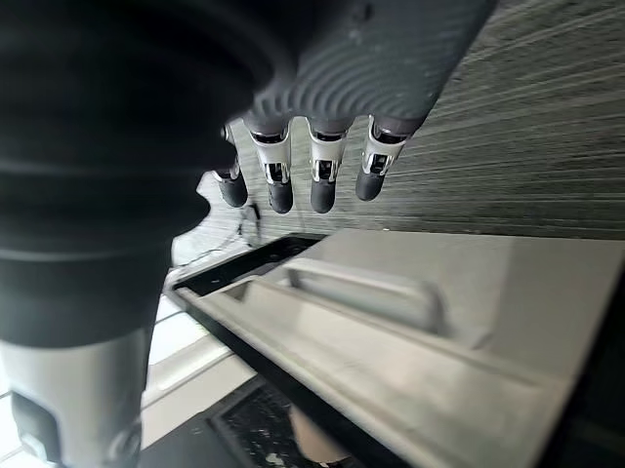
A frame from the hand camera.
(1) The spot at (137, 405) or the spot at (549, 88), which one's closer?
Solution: the spot at (137, 405)
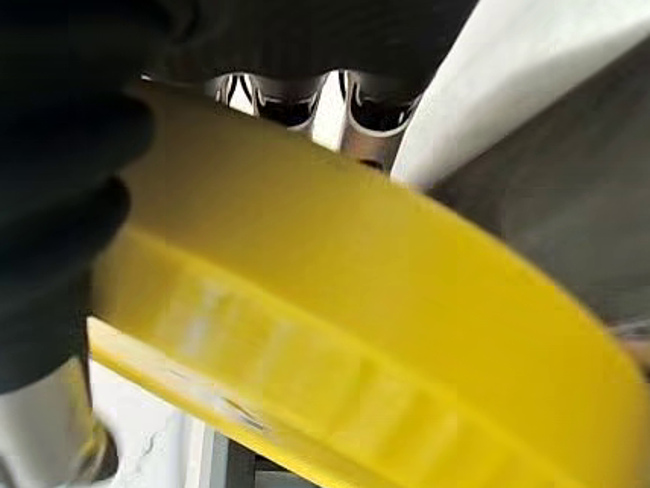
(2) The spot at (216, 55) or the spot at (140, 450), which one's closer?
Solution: the spot at (216, 55)
